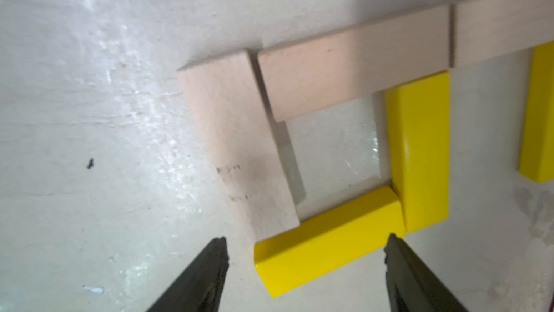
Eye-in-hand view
### Would you say the yellow bar at (349, 231) is wider than 3 inches? (Y/N)
N

### I need the length of the yellow bar at (349, 231).
3.5 inches, roughly.

